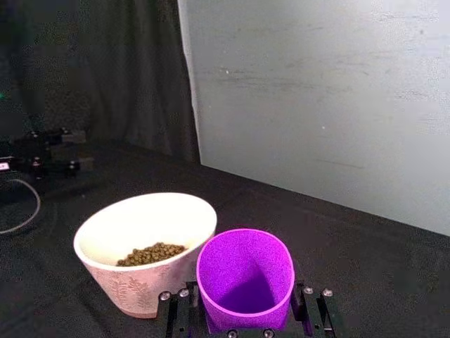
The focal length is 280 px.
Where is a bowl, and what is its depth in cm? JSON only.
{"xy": [143, 236], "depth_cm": 33.0}
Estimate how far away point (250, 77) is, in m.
0.803
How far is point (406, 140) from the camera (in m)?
0.593
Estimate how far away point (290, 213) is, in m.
0.414
